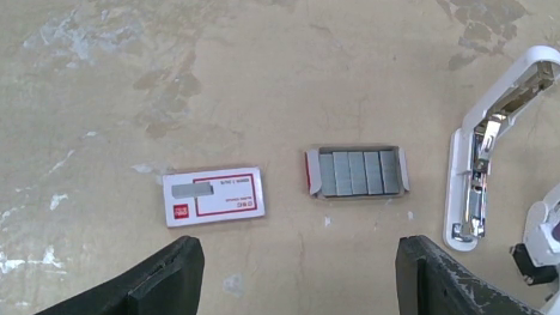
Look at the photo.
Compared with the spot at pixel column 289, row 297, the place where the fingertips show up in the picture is higher.
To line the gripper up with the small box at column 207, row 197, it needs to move 8.1 cm to the left.
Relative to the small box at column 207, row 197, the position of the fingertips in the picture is lower.
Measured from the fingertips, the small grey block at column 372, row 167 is 26.7 cm away.
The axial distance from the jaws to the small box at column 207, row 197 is 14.4 cm.
